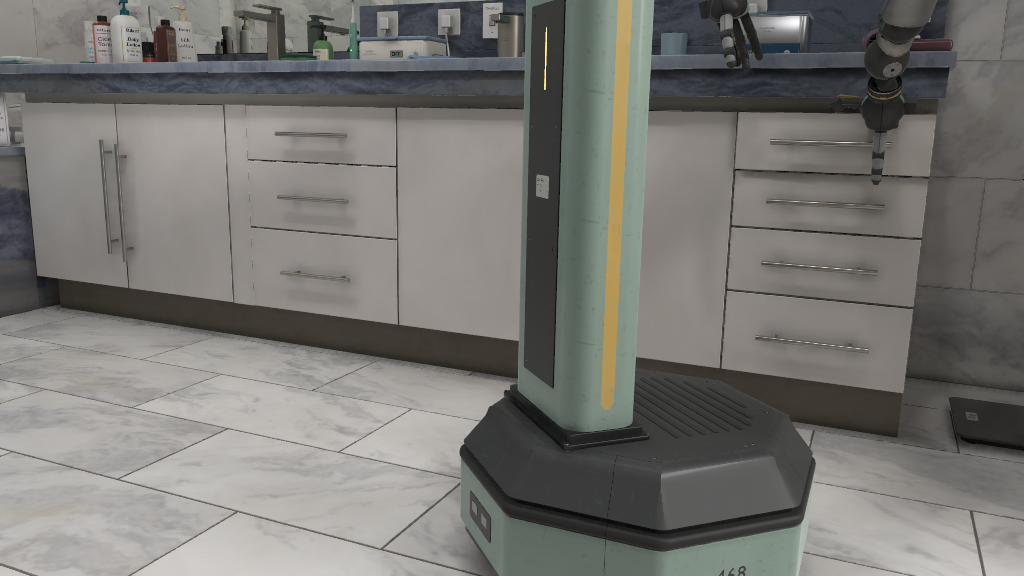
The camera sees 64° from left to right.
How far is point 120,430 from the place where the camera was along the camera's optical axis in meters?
1.877

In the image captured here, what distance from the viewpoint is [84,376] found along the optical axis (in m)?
2.254

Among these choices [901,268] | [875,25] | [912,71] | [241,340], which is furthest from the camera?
[241,340]

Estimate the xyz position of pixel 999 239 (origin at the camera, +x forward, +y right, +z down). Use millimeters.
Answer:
(2229, 1314, -131)

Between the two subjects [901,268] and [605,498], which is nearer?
[605,498]

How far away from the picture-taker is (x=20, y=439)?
1.815m

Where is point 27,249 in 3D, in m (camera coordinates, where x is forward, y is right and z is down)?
(2.945, -1.725, -0.137)

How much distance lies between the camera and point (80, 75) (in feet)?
8.584

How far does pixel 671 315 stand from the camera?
2006 millimetres

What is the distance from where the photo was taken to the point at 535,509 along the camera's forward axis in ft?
3.743

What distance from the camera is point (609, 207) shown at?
111.4 centimetres

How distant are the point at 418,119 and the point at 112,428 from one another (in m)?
1.061

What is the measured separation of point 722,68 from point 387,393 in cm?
114.6

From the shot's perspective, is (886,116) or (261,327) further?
(261,327)

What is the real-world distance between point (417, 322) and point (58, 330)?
1.295 m

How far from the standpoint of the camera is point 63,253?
9.386 ft

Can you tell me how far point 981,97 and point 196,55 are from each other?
258.8 centimetres

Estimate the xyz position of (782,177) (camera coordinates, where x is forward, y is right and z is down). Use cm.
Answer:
(184.5, 60.3, -24.7)

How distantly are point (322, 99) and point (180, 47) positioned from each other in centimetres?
101.9

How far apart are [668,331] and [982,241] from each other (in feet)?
3.130

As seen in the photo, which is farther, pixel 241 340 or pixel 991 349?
pixel 241 340

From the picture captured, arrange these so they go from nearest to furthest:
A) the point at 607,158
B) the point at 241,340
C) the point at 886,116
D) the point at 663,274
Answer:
the point at 607,158 < the point at 886,116 < the point at 663,274 < the point at 241,340

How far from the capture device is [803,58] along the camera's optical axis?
1.729 metres
